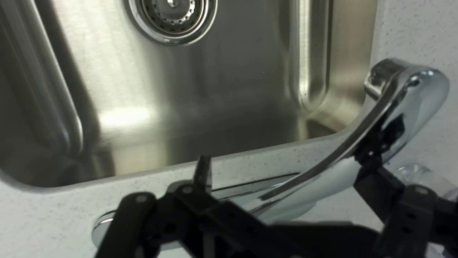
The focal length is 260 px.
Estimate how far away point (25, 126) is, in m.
0.317
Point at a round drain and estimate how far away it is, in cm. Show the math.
Position in the image: (175, 20)
Opposite edges: (136, 22), (212, 22)
Span in the image = 212 - 136 = 76 px
Real span ≈ 10.3 cm
Distance = focal length * real span / span in the image = 260 * 10.3 / 76 = 35.2 cm
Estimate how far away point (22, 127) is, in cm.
30.9
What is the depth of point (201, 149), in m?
0.352
